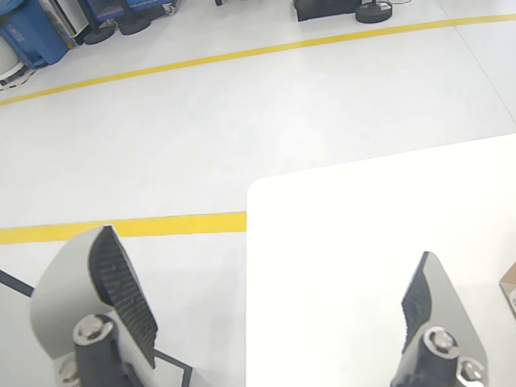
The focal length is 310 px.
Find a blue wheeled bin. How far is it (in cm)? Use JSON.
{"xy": [18, 18], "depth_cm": 224.4}
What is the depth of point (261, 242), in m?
0.433
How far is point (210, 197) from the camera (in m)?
1.366
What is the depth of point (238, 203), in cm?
131.6
